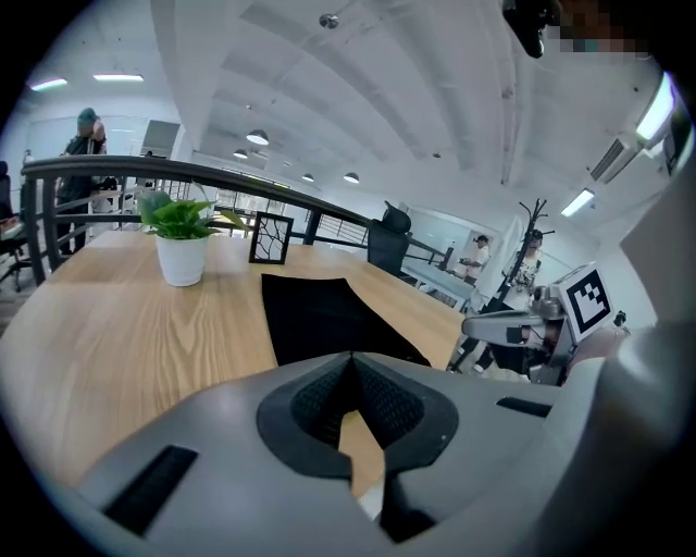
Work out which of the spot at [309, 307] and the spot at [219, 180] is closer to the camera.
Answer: the spot at [309, 307]
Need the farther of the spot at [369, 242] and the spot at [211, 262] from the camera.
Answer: the spot at [369, 242]
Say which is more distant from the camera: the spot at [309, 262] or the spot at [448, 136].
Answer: the spot at [448, 136]
